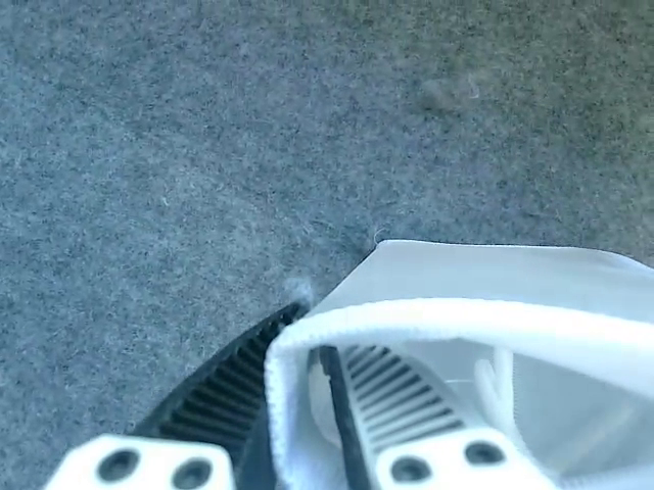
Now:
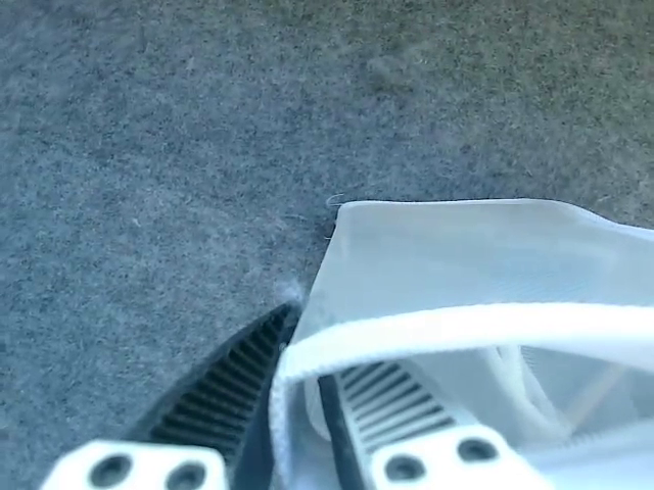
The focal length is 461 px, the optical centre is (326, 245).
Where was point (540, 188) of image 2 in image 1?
[567, 235]
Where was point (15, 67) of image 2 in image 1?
[65, 19]
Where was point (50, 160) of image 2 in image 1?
[86, 122]
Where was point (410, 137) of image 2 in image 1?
[450, 163]
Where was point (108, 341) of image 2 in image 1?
[118, 316]
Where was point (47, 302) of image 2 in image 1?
[62, 266]
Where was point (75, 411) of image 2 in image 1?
[74, 380]
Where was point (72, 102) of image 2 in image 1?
[116, 66]
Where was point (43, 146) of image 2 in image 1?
[81, 106]
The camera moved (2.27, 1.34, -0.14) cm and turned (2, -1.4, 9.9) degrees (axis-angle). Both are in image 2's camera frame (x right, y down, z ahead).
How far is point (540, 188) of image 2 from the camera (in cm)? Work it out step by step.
In image 1: (567, 235)
Lens distortion: small
With the camera's turn undone = (567, 235) rotated by (-2, 1.4, -9.9) degrees = (577, 208)
Disparity in x = 577 - 540 = 37 px
Pixels from centre = 577 - 326 = 251 px
Depth = (focal length · move right - pixels from centre · move ahead) / disparity = (461 · 2.27 - 251 · (-0.14)) / 37 = (1046.47 - (-35.14)) / 37 = 1081.61 / 37 = 29.2 cm
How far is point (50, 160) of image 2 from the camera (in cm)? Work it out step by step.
In image 1: (86, 122)
Lens distortion: small
With the camera's turn undone = (86, 122) rotated by (-2, 1.4, -9.9) degrees = (86, 182)
Disparity in x = 86 - 50 = 36 px
Pixels from centre = 86 - 326 = -240 px
Depth = (focal length · move right - pixels from centre · move ahead) / disparity = (461 · 2.27 - (-240) · (-0.14)) / 36 = (1046.47 - 33.6) / 36 = 1012.87 / 36 = 28.1 cm
